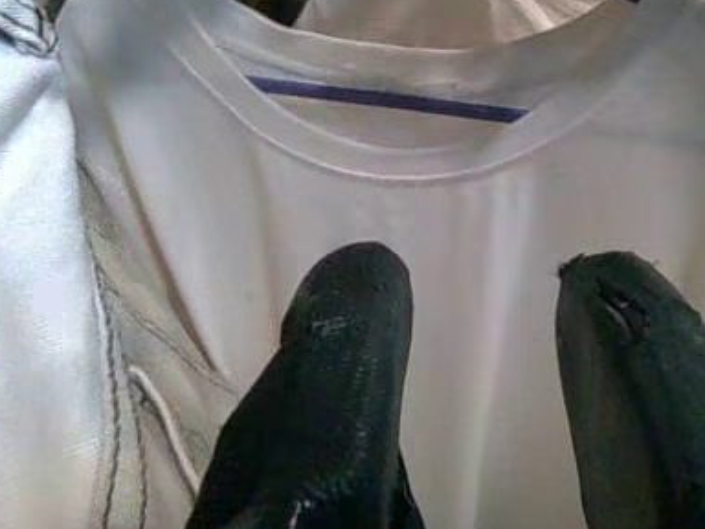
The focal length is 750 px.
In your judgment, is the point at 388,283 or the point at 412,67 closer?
the point at 388,283

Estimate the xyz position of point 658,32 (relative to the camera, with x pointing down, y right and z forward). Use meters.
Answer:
(-0.089, 0.117, 0.271)

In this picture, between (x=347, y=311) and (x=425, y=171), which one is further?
(x=425, y=171)

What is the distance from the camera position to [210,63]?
30.4 cm

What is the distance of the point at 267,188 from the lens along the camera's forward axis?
0.331m

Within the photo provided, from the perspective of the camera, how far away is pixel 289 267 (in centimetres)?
34.6

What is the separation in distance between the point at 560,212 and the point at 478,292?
5.5 centimetres

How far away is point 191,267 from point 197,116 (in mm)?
69

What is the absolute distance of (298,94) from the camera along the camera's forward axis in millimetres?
308

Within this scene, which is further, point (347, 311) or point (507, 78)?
point (507, 78)

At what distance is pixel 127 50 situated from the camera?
1.009 feet

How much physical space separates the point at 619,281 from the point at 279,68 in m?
0.242

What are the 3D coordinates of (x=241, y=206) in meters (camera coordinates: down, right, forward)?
(-0.026, -0.049, 0.338)

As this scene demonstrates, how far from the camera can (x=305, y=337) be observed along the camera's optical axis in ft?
0.246

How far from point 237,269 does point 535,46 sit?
0.544ft

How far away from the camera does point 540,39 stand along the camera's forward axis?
0.286 metres

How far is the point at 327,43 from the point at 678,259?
0.181m

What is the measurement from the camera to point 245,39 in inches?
11.66

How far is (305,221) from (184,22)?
0.320 feet

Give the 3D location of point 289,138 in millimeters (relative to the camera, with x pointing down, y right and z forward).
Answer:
(-54, -27, 318)

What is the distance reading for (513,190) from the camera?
31.8 centimetres
